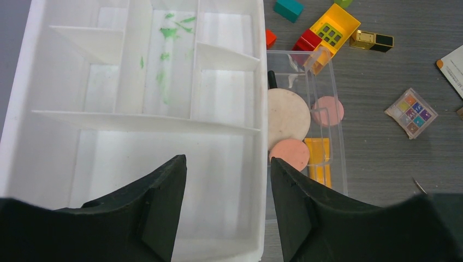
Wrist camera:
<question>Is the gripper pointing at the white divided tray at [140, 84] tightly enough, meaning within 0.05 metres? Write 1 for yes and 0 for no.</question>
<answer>0</answer>
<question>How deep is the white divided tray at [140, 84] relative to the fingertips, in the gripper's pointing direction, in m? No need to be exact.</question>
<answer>0.08</answer>
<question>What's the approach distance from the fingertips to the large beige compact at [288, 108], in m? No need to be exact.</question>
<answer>0.15</answer>
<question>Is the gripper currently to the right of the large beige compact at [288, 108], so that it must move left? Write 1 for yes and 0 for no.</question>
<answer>0</answer>
